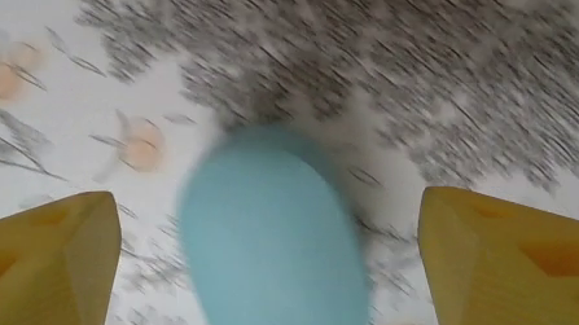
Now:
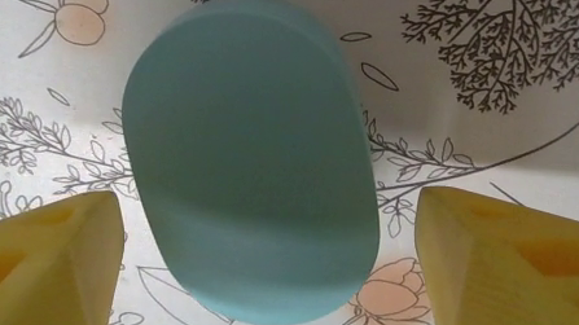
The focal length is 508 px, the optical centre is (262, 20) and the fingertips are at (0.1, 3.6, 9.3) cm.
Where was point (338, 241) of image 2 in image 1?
[341, 311]
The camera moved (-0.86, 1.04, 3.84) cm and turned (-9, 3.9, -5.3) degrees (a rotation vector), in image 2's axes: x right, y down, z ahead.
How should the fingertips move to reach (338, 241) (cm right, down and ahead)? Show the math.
In image 1: (341, 311)
Lens distortion: small
Without the rotation = (341, 311) rotated by (9, -3.9, 5.3) degrees = (280, 216)
Disparity in x = 280 − 338 = -58 px
Pixels from centre = 280 − 262 = 18 px
Depth = (focal length × move right − pixels from centre × move ahead) / disparity = (508 × (-0.86) − 18 × 3.84) / (-58) = (-436.88 − 69.12) / (-58) = -506 / (-58) = 8.7 cm
Right of the camera = (x − centre x) × depth / focal length = (338 − 262) × 8.7 / 508 = 1.3 cm
Down from the camera = (y − centre y) × depth / focal length = (241 − 20) × 8.7 / 508 = 3.8 cm
Offset = (right, down, depth) − fingertips = (1.3, 3.8, 8.7) − (0.1, 3.6, 9.3) = (1.2, 0.2, -0.6) cm
Would the fingertips close on that exact spot? yes
